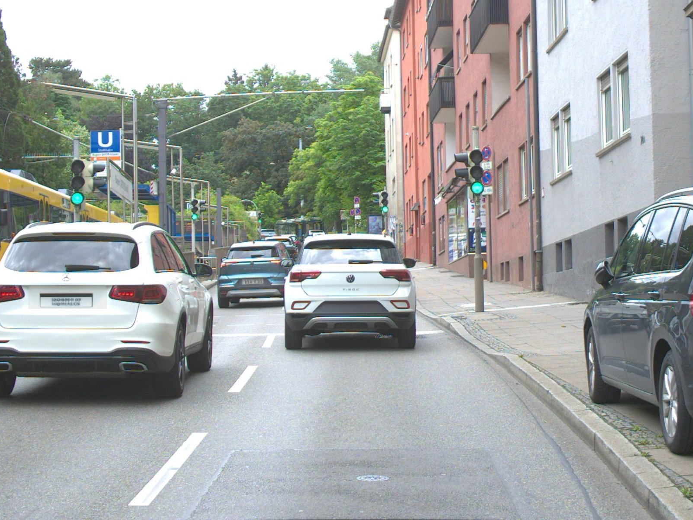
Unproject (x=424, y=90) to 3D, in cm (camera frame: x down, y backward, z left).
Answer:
(-799, -7060, -369)

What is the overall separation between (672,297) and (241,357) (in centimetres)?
1041

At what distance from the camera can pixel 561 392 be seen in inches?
526

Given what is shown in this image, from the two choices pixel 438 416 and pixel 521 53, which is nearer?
pixel 438 416

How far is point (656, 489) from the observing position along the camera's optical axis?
841cm

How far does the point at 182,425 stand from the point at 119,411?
1187 mm

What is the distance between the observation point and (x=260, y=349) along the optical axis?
20.5 metres

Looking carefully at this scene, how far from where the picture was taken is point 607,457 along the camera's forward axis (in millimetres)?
10193

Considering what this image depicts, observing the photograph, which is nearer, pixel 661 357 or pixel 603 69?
pixel 661 357

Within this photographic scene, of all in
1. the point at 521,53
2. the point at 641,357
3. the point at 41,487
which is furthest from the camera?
the point at 521,53

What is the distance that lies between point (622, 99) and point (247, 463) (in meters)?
17.0

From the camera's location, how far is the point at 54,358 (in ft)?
40.6

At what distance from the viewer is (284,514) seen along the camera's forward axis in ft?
27.5

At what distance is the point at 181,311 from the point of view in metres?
13.0

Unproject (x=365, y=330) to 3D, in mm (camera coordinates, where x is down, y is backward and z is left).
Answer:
(887, -18892, -247)

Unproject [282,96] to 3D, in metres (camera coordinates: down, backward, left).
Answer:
(-4.61, -42.30, 1.82)

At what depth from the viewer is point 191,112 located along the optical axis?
43.1 m

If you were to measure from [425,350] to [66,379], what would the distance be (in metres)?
7.56

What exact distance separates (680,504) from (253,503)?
96.9 inches

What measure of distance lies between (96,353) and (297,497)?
4026 millimetres

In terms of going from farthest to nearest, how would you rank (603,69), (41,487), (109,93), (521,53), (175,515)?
(521,53) → (109,93) → (603,69) → (41,487) → (175,515)

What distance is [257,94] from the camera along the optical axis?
42264 mm

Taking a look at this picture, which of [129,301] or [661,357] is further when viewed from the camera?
[129,301]
